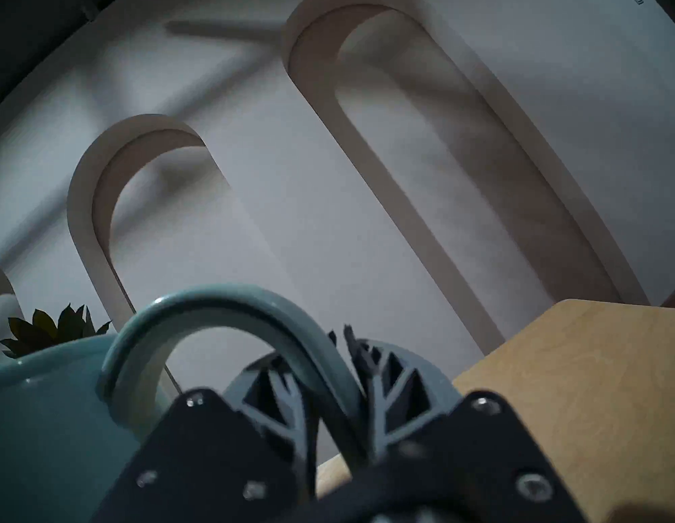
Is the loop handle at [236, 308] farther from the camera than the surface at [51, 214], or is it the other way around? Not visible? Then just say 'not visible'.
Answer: surface at [51, 214]
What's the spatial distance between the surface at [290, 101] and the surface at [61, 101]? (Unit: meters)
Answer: 1.34
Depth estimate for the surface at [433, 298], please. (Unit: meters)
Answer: 1.33
